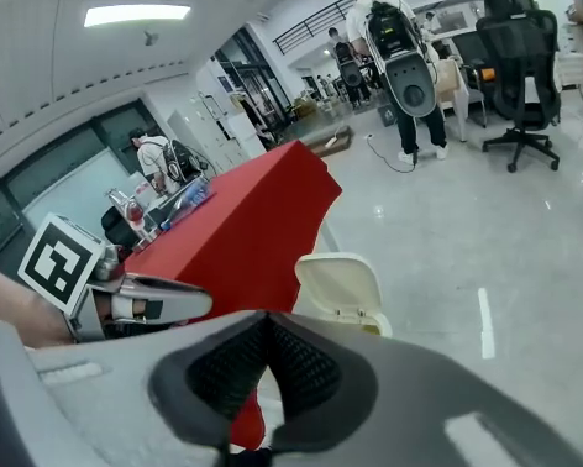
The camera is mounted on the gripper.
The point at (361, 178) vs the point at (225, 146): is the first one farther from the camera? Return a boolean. false
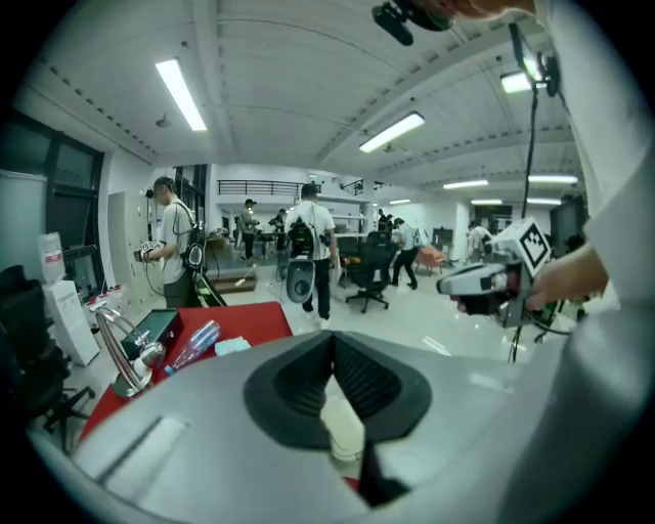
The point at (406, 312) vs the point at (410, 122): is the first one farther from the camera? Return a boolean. true
